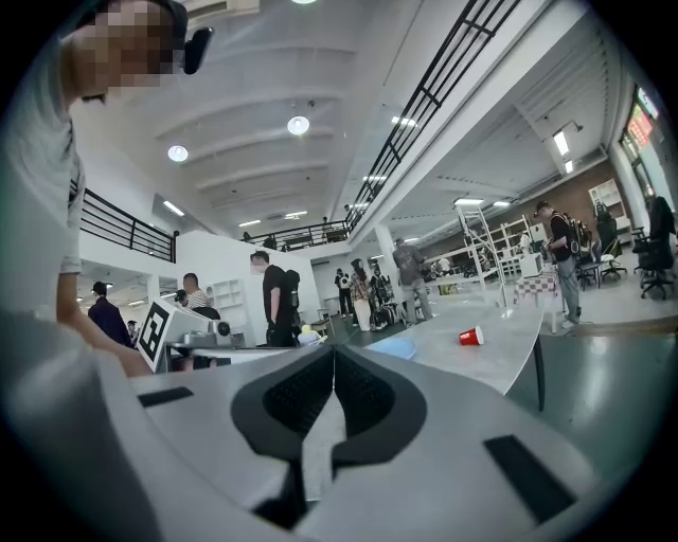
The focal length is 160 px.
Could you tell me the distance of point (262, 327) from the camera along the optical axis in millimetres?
3708

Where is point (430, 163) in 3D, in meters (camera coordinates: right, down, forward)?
(1.329, -1.464, 1.816)

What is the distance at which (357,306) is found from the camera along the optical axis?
3.566 metres

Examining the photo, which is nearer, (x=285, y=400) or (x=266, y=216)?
(x=285, y=400)

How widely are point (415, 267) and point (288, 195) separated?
5941 mm

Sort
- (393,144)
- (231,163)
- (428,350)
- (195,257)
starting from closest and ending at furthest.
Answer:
1. (428,350)
2. (393,144)
3. (195,257)
4. (231,163)

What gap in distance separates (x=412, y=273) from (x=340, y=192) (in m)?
4.313

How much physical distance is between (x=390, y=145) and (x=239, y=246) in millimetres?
4313

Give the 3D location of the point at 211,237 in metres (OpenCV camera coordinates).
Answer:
(-3.406, -0.823, 3.694)

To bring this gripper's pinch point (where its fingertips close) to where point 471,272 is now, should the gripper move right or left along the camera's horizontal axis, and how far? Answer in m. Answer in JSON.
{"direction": "right", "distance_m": 1.905}

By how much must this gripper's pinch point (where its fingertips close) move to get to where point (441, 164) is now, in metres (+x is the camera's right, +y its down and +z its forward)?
(1.463, -1.481, 1.641)

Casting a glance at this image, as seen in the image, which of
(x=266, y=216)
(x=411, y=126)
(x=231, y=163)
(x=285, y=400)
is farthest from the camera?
(x=266, y=216)

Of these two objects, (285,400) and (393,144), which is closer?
(285,400)

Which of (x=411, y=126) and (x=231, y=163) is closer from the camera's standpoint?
(x=411, y=126)

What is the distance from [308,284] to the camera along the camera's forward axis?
413.8cm

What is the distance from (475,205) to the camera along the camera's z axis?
308.5 centimetres

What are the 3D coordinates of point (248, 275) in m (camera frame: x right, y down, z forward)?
(-2.268, 0.210, 3.848)

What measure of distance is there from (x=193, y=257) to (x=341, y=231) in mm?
4937

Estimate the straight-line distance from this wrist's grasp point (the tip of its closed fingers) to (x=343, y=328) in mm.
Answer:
4138

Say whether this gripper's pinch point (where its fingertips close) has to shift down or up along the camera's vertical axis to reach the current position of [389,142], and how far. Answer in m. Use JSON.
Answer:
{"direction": "up", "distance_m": 2.555}

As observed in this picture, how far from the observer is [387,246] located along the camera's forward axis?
140.82 inches

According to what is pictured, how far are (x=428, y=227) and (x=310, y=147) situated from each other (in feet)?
15.875

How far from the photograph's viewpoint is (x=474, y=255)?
5.494ft

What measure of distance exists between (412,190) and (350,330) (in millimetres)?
3254

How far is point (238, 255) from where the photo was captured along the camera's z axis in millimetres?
3864

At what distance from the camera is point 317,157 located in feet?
16.229

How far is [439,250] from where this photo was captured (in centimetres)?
536.3
